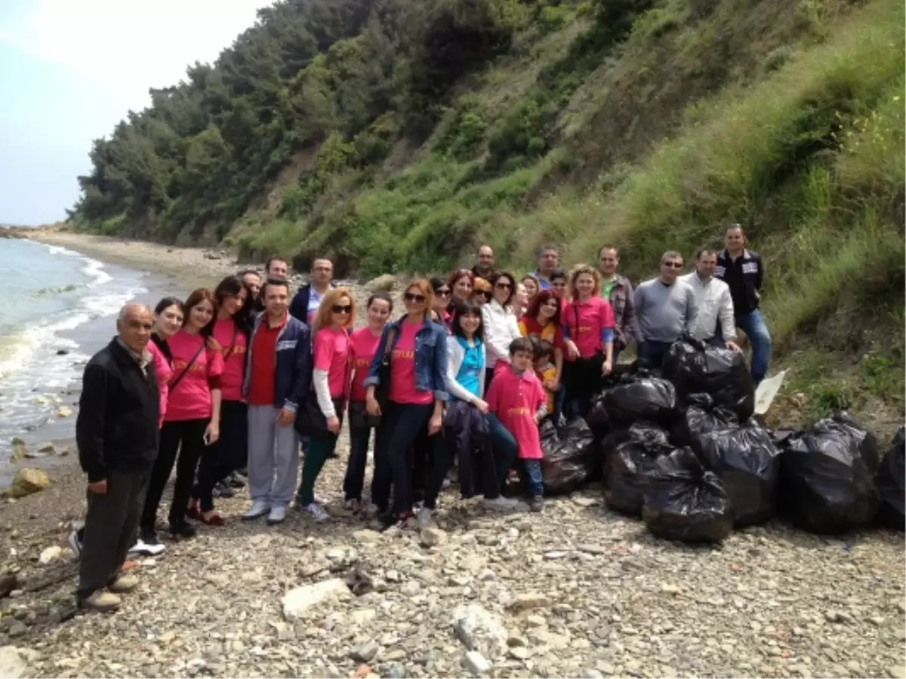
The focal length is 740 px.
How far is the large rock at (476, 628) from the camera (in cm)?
359.6
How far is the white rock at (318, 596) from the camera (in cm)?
403.5
